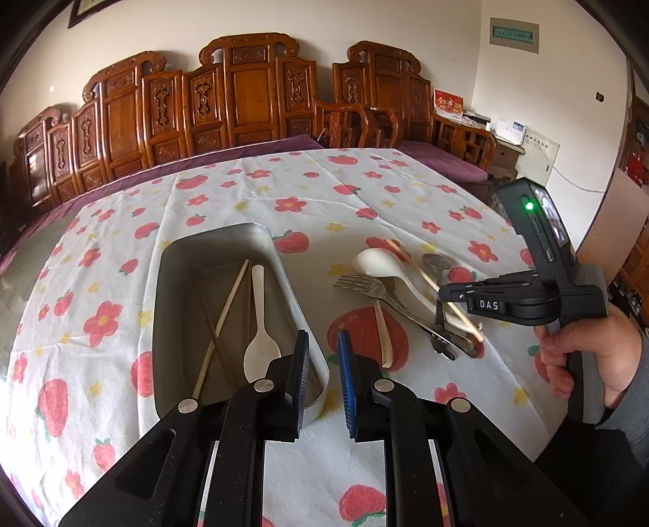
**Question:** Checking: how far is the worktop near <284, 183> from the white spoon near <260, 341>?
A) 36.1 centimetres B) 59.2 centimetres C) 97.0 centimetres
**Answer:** A) 36.1 centimetres

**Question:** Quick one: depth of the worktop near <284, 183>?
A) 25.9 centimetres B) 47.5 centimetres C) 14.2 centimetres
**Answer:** B) 47.5 centimetres

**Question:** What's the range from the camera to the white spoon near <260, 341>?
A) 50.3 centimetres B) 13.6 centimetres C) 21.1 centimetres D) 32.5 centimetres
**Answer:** C) 21.1 centimetres

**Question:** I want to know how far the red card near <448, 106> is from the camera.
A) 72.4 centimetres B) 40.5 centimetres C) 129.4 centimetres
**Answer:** C) 129.4 centimetres

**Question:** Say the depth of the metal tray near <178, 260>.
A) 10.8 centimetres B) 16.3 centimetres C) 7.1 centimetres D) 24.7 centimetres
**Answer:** D) 24.7 centimetres

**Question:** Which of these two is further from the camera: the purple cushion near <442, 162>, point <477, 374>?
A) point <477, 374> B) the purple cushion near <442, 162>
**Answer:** B) the purple cushion near <442, 162>

